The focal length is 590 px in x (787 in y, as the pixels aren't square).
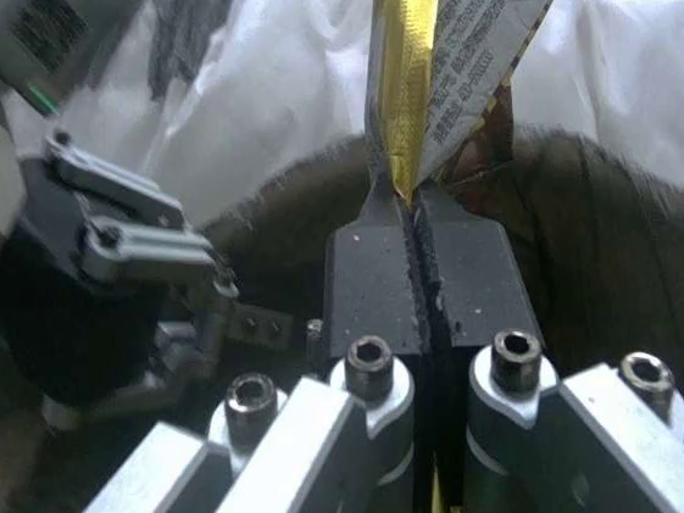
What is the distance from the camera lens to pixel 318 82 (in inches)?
15.52

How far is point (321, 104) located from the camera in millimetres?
388

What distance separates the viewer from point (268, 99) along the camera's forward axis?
1.317 ft

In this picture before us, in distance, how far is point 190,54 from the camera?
47.5 cm

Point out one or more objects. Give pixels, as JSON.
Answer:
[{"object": "yellow-gold foil wrapper", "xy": [449, 5]}]
